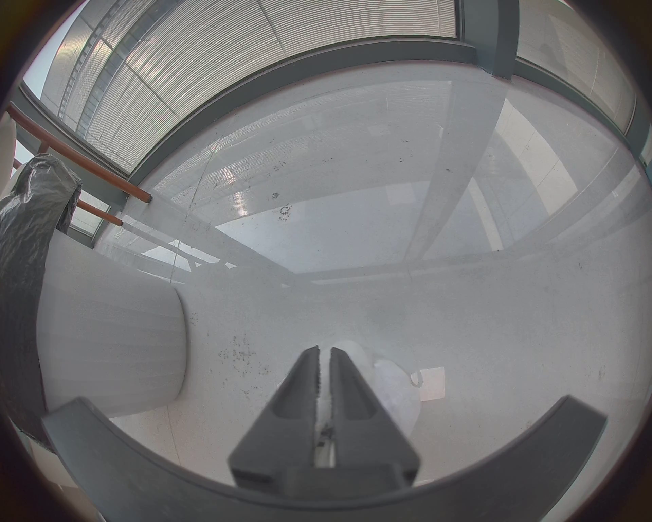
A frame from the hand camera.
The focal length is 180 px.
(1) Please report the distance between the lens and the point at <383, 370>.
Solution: 10.2 centimetres
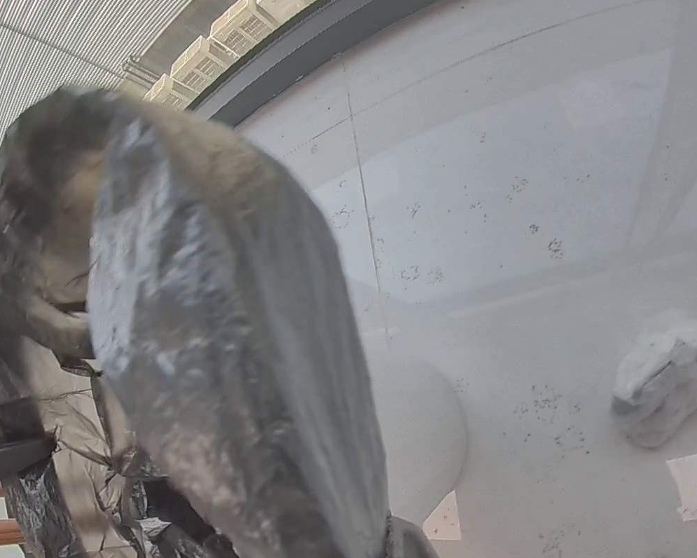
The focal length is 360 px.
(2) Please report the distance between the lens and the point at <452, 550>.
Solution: 30.5 centimetres
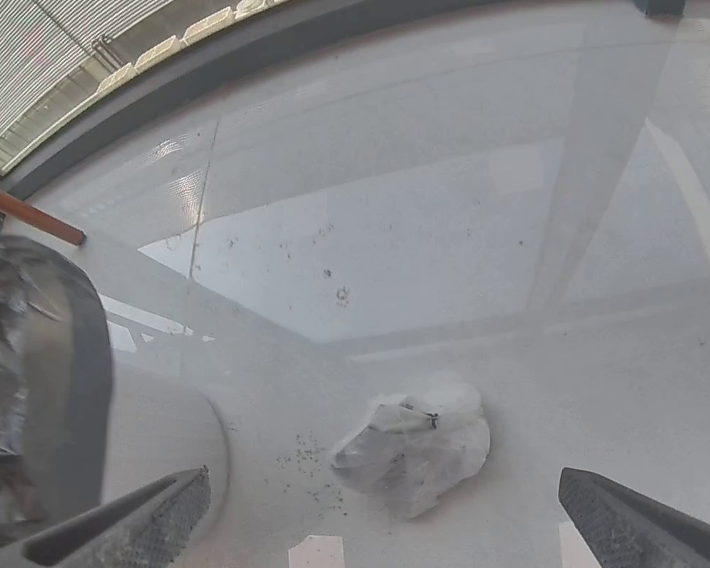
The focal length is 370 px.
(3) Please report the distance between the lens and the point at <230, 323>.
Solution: 38.6 centimetres
